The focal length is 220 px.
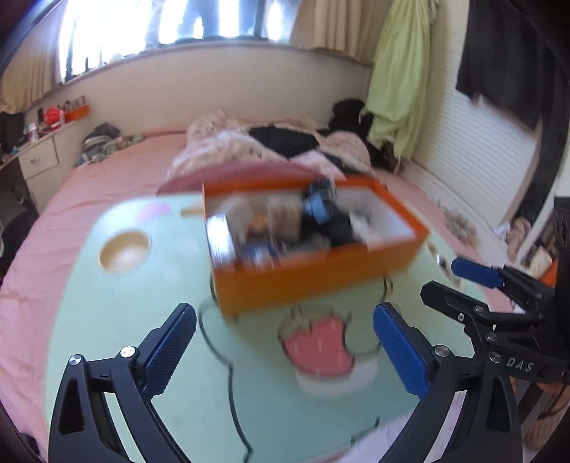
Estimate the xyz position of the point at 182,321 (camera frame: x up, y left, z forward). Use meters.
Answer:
(-0.038, 0.049, 0.092)

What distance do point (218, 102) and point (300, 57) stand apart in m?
0.558

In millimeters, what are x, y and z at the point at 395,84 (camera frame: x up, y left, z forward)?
(778, -550, 793)

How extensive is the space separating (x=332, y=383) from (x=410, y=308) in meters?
0.121

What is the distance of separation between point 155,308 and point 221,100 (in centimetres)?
129.0

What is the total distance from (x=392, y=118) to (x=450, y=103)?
0.329m

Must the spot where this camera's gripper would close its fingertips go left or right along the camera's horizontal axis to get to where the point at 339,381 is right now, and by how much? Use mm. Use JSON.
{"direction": "right", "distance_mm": 43}

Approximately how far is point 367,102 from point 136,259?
1.337 m

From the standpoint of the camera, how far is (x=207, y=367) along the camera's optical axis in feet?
0.454

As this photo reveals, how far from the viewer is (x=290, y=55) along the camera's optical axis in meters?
0.943

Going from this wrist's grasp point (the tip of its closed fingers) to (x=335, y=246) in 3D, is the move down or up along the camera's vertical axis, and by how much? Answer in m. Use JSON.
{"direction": "up", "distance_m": 0.029}

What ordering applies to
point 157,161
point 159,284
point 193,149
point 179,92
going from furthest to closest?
point 179,92
point 157,161
point 193,149
point 159,284

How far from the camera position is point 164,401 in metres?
0.109

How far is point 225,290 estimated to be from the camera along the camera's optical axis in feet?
0.493

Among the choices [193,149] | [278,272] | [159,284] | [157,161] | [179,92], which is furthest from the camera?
[179,92]

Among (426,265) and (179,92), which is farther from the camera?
(179,92)

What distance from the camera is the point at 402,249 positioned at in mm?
200

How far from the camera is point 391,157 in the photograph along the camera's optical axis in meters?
1.018

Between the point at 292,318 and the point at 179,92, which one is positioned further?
the point at 179,92

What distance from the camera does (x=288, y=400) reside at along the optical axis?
129mm

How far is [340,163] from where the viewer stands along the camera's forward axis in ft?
2.550

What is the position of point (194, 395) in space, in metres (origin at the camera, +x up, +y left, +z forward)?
(-0.110, 0.064, 0.119)

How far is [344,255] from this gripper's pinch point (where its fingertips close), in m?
0.064

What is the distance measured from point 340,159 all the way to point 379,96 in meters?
0.640

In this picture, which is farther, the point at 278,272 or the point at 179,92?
the point at 179,92

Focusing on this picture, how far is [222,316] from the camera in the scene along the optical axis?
0.569ft

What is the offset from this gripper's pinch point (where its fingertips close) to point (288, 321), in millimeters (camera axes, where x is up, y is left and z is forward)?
(-33, -3, 49)
